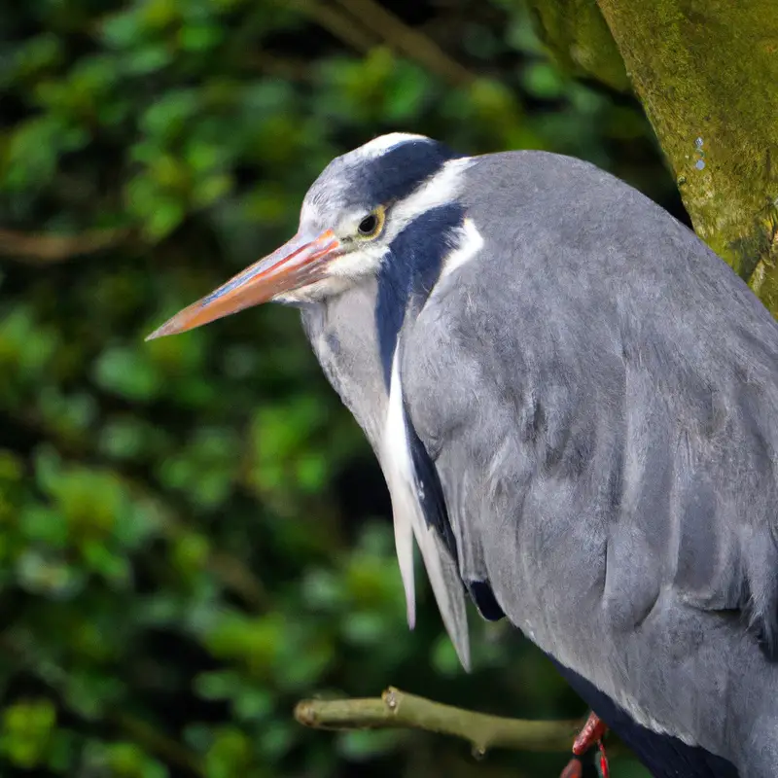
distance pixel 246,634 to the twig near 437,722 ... 31.1 centimetres
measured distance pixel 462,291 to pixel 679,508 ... 14.9 centimetres
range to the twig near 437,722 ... 103.2 centimetres
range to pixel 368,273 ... 98.8 centimetres
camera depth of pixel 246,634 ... 131.6 centimetres
